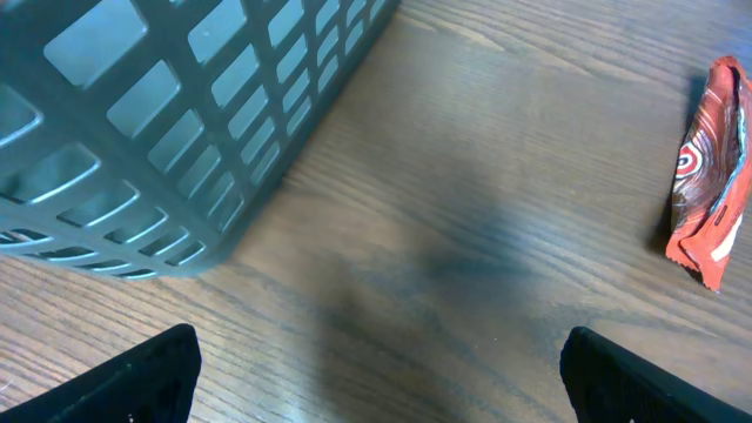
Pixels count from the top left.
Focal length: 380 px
the grey basket at [215, 109] side-to-side offset from the fingertips	6.0 centimetres left.
the grey basket at [215, 109] forward separation from the jaw tips along the tool axis	7.3 centimetres.
forward reach from the gripper tips to the orange-red snack wrapper at [713, 168]	15.9 centimetres.
